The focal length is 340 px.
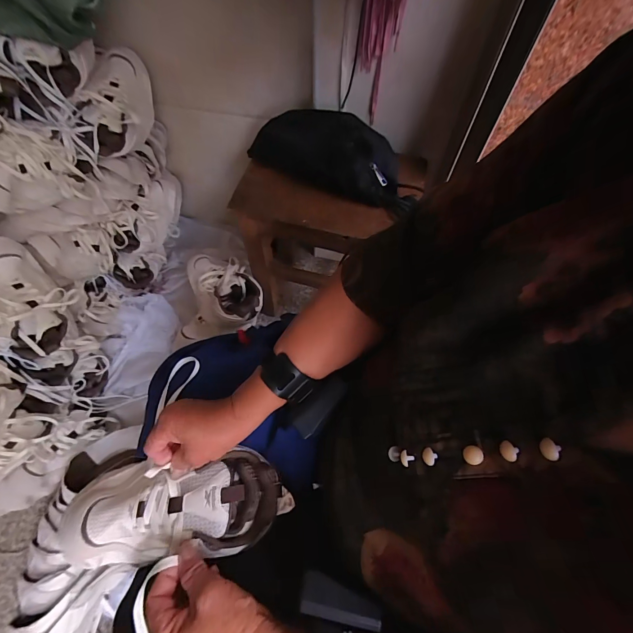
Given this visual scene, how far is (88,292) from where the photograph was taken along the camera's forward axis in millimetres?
833

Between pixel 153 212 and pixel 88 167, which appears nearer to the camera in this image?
pixel 88 167

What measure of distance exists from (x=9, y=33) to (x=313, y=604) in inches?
34.58

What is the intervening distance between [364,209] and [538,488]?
49.7 centimetres

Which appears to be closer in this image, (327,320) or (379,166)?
(327,320)

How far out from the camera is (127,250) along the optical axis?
80.8cm

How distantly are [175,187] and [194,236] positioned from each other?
0.184 m

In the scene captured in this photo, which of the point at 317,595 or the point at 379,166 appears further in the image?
the point at 379,166

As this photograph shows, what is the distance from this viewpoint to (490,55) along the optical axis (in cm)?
51.1

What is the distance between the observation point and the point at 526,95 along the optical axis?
1.741 feet

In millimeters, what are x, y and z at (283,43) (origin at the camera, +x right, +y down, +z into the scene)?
(-70, -584, 718)

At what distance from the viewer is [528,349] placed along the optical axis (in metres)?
0.184

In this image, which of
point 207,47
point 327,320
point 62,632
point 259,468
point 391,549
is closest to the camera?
point 391,549

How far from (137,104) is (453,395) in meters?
0.794

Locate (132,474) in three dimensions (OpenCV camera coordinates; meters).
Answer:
(-0.224, 0.193, 0.409)

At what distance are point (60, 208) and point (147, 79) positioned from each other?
1.098ft

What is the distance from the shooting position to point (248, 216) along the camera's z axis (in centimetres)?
59.6

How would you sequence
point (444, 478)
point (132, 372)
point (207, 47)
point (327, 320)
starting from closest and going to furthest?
1. point (444, 478)
2. point (327, 320)
3. point (207, 47)
4. point (132, 372)

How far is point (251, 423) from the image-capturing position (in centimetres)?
35.2

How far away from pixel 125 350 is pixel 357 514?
78.1 cm

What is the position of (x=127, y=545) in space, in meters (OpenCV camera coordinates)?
(-0.205, 0.248, 0.364)

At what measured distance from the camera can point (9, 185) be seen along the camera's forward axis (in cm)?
55.0

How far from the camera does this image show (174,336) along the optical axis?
35.15 inches
